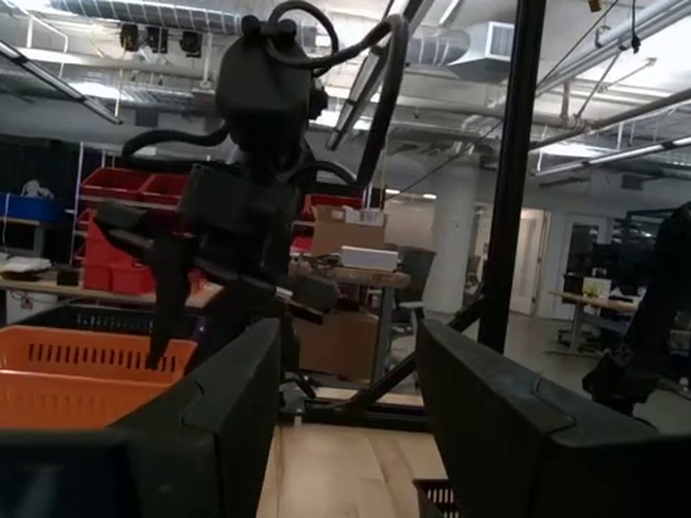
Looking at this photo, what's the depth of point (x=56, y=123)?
4.92 meters.
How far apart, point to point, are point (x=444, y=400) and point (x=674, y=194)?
6.52 meters.
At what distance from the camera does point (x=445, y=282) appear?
5.19 meters.
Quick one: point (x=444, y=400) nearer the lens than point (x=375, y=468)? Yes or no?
Yes.
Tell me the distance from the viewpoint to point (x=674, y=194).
5.44 meters.
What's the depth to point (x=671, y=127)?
4.53 meters.
